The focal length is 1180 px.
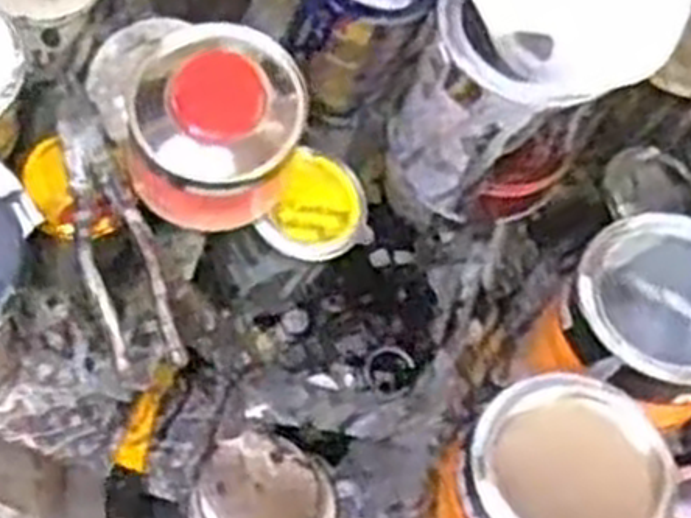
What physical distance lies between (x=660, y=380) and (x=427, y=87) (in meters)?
0.209

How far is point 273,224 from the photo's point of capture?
72.0 centimetres

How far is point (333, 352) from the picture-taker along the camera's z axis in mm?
818

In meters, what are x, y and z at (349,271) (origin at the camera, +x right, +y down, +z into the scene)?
(0.001, 0.009, 0.850)

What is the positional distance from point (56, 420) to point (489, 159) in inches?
12.13

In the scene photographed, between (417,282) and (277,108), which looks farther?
(417,282)

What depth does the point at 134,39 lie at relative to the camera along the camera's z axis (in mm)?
740

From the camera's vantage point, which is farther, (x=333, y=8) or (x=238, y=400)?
(x=238, y=400)

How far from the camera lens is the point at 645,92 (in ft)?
2.843

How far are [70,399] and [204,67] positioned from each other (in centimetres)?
23.5

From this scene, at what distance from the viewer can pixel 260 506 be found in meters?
0.732

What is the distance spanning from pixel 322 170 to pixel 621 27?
18.2cm

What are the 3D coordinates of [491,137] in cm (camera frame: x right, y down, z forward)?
(7.7, -6.6, 69.7)

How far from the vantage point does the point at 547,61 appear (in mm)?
710

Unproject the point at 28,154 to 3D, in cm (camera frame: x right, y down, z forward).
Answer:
(-18.7, -6.4, 68.9)

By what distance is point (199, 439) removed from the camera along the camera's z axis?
0.760 meters

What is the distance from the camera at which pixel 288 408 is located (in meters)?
0.777

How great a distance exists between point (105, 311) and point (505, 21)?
28.0cm

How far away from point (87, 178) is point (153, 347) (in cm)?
10.8

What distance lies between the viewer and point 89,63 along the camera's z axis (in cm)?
73.2
